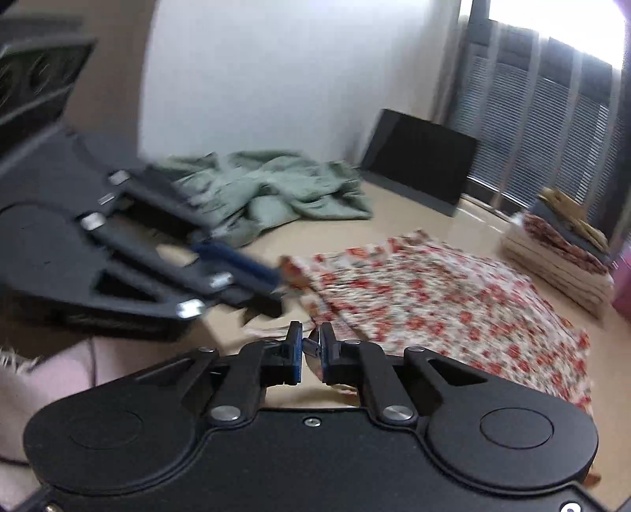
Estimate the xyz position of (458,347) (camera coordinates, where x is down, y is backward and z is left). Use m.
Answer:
(0.079, -0.228, -0.129)

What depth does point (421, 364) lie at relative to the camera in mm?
77

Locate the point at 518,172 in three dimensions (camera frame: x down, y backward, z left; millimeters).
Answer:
(-242, -655, -582)

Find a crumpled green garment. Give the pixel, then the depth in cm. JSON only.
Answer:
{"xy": [276, 189], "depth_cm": 36.2}

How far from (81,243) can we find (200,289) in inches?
2.10

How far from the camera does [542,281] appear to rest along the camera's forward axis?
403 millimetres

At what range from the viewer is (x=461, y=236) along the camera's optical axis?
0.478m

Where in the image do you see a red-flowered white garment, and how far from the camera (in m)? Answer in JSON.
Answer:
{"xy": [434, 299], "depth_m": 0.286}

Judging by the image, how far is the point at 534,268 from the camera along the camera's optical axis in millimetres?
416

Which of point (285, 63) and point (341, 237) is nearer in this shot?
point (341, 237)

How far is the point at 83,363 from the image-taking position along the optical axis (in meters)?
0.142

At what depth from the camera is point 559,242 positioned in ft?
1.219

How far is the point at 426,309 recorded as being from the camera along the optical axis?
0.270 m

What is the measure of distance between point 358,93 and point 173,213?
27.89 inches

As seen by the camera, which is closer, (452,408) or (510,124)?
(452,408)

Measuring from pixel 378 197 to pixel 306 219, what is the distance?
0.225 metres

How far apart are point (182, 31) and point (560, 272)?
75.7cm

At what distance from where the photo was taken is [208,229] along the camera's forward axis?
14.5 cm

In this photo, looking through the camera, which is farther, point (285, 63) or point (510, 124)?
point (510, 124)
